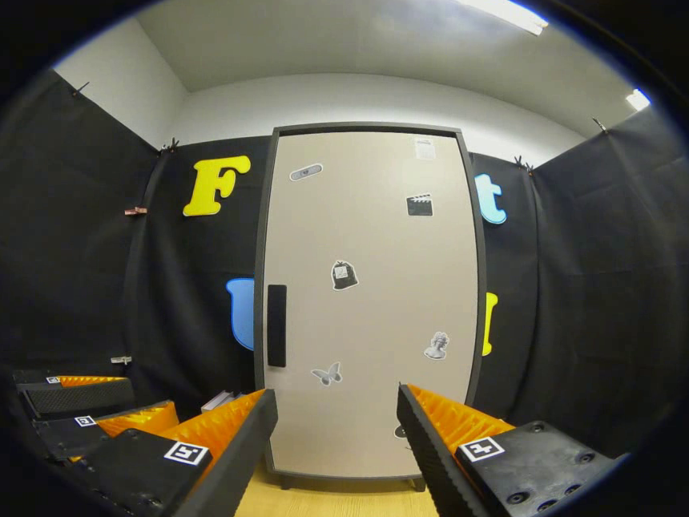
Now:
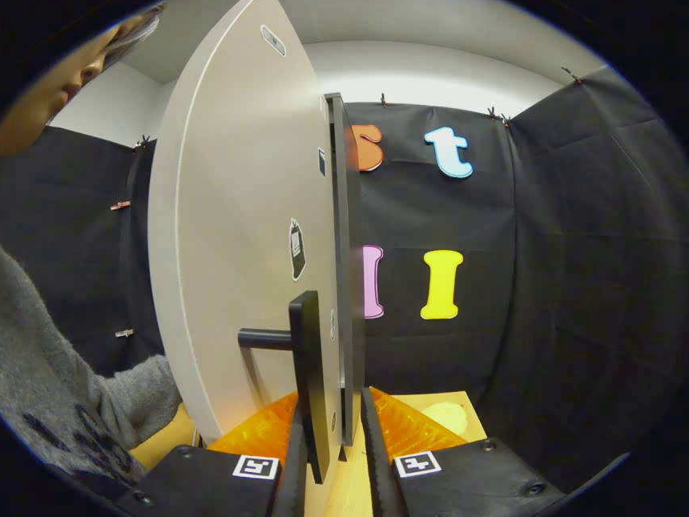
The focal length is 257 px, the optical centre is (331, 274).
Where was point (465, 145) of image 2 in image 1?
[499, 192]
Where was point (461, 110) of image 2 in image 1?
[494, 157]
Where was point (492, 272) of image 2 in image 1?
[518, 312]
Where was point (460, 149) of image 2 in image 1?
[496, 196]
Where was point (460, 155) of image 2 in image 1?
[496, 202]
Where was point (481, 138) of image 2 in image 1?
[510, 186]
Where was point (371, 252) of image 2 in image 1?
hidden
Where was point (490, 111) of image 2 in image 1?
[517, 159]
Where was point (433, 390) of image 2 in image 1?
hidden
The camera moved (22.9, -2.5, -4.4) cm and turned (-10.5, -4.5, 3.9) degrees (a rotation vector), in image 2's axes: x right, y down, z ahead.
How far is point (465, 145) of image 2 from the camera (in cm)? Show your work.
Same point in image 1: (499, 192)
Lens distortion: too large to triangulate
Depth by eye ≈ 77.4 cm
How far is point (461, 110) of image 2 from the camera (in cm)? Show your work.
Same point in image 1: (494, 157)
Lens distortion: too large to triangulate
Depth by eye ≈ 75.4 cm
